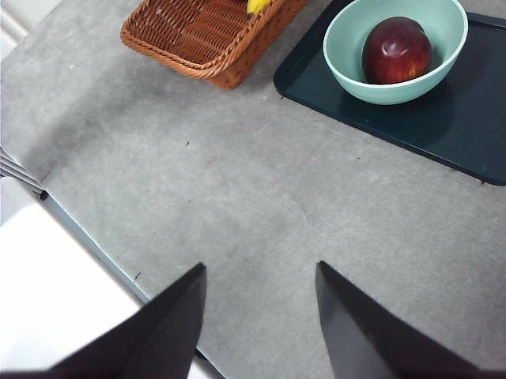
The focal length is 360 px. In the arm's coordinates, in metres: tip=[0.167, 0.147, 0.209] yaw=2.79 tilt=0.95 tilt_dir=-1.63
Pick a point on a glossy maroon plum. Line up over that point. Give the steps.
Glossy maroon plum: at (398, 49)
Spot straight below the gripper: (347, 342)
Gap right in the picture ≈ 0.077 m
Gap up in the picture ≈ 0.220 m
Picture right, in the arm's axes = (cos(yaw), sin(yaw)) = (cos(2.79), sin(2.79)) = (-0.939, 0.344)
Picture up, in the arm's axes = (-sin(yaw), cos(yaw)) = (-0.344, -0.939)
Move = gap right · picture right + gap up · picture up = 0.077 · (-0.939, 0.344) + 0.220 · (-0.344, -0.939) = (-0.148, -0.180) m
New position = tip + move = (0.167, 0.147) + (-0.148, -0.180) = (0.019, -0.033) m
Length of the move = √((-0.148)² + (-0.180)²) = 0.233 m
Lined up before the move (within 0.02 m)? 0.233 ≥ 0.02, so no
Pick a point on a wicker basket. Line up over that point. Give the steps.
Wicker basket: at (204, 39)
Spot straight below the gripper: (347, 342)
Gap right in the picture ≈ -0.142 m
Gap up in the picture ≈ 0.376 m
Picture right, in the arm's axes = (cos(yaw), sin(yaw)) = (cos(2.79), sin(2.79)) = (-0.939, 0.344)
Picture up, in the arm's axes = (-sin(yaw), cos(yaw)) = (-0.344, -0.939)
Move = gap right · picture right + gap up · picture up = -0.142 · (-0.939, 0.344) + 0.376 · (-0.344, -0.939) = (0.004, -0.402) m
New position = tip + move = (0.167, 0.147) + (0.004, -0.402) = (0.171, -0.255) m
Length of the move = √(0.004² + (-0.402)²) = 0.402 m
Lined up before the move (within 0.02 m)? 0.402 ≥ 0.02, so no
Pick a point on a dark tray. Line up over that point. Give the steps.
Dark tray: at (454, 125)
Spot straight below the gripper: (347, 342)
Gap right in the picture ≈ 0.114 m
Gap up in the picture ≈ 0.175 m
Picture right, in the arm's axes = (cos(yaw), sin(yaw)) = (cos(2.79), sin(2.79)) = (-0.939, 0.344)
Picture up, in the arm's axes = (-sin(yaw), cos(yaw)) = (-0.344, -0.939)
Move = gap right · picture right + gap up · picture up = 0.114 · (-0.939, 0.344) + 0.175 · (-0.344, -0.939) = (-0.167, -0.125) m
New position = tip + move = (0.167, 0.147) + (-0.167, -0.125) = (0.000, 0.022) m
Length of the move = √((-0.167)² + (-0.125)²) = 0.209 m
Lined up before the move (within 0.02 m)? 0.209 ≥ 0.02, so no
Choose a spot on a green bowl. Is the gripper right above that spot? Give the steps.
Green bowl: at (441, 17)
Spot straight below the gripper: (347, 342)
Gap right in the picture ≈ 0.121 m
Gap up in the picture ≈ 0.260 m
Picture right, in the arm's axes = (cos(yaw), sin(yaw)) = (cos(2.79), sin(2.79)) = (-0.939, 0.344)
Picture up, in the arm's axes = (-sin(yaw), cos(yaw)) = (-0.344, -0.939)
Move = gap right · picture right + gap up · picture up = 0.121 · (-0.939, 0.344) + 0.260 · (-0.344, -0.939) = (-0.203, -0.203) m
New position = tip + move = (0.167, 0.147) + (-0.203, -0.203) = (-0.036, -0.056) m
Length of the move = √((-0.203)² + (-0.203)²) = 0.287 m
Lined up (within 0.02 m)? 0.287 ≥ 0.02, so no
